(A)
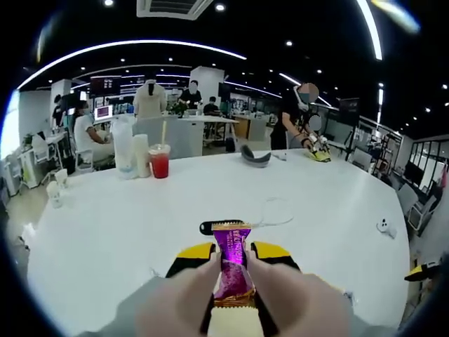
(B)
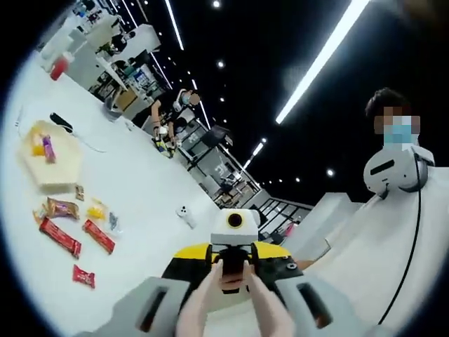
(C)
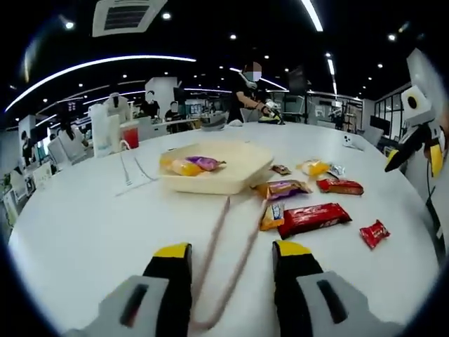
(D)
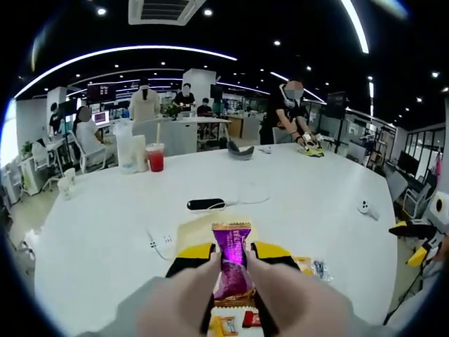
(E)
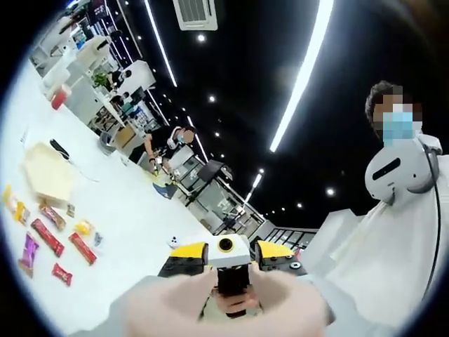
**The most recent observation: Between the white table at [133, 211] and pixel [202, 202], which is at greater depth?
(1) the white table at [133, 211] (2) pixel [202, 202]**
2

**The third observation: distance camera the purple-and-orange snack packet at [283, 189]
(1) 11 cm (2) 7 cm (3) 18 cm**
3

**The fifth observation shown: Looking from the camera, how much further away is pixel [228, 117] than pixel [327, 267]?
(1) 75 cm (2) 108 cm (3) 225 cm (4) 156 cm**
3

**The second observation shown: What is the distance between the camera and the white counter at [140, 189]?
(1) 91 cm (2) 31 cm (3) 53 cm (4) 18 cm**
3

